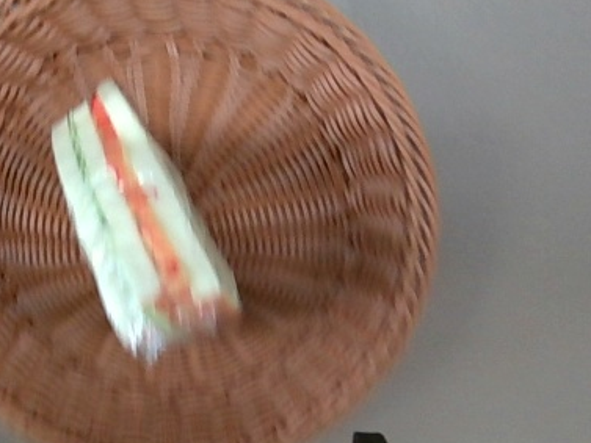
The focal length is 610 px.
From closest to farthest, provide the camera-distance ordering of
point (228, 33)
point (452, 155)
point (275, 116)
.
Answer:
point (228, 33) < point (275, 116) < point (452, 155)

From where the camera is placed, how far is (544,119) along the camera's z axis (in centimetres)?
37.5

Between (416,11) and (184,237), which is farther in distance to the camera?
(416,11)

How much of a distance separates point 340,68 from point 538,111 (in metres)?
0.133

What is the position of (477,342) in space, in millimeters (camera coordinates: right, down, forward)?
(117, 79, 410)

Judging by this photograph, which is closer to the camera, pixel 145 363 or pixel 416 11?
pixel 416 11

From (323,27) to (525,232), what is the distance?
0.187m

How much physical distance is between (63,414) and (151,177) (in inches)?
6.82

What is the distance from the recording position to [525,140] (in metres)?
0.377

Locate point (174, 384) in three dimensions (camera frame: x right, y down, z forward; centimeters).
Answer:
(-7.9, 10.6, 38.4)

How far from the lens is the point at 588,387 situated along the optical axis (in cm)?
42.6

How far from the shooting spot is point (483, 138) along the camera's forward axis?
37.5 centimetres

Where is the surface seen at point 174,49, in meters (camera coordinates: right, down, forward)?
(-0.067, -0.095, 0.333)

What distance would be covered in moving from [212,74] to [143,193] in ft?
0.322

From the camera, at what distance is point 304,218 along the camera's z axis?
367mm

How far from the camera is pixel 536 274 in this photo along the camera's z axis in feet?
1.315

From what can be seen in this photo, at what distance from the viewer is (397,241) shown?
0.342 meters

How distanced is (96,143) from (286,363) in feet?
0.596

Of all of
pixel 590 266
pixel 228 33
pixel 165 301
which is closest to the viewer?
pixel 165 301

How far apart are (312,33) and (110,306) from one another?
163 millimetres

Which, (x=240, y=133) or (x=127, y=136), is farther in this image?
(x=240, y=133)

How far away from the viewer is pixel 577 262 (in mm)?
401

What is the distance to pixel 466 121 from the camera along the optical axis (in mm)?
371
